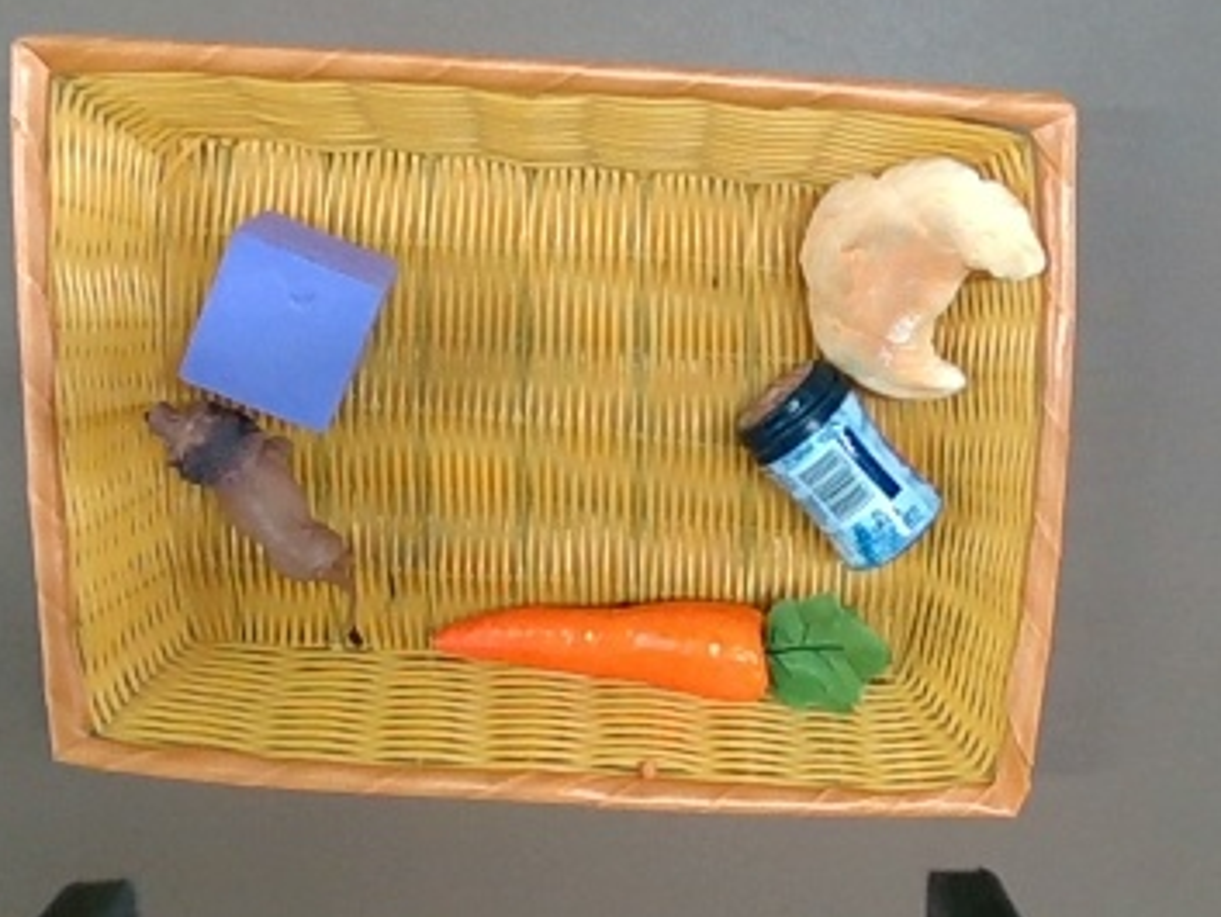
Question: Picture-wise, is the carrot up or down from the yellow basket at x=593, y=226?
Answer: down

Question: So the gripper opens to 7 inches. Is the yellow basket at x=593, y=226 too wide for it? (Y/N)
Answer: Y

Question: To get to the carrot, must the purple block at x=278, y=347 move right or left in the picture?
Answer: right

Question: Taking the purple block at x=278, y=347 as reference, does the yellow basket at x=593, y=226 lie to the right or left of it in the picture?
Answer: right

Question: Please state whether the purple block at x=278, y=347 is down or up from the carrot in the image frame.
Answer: up

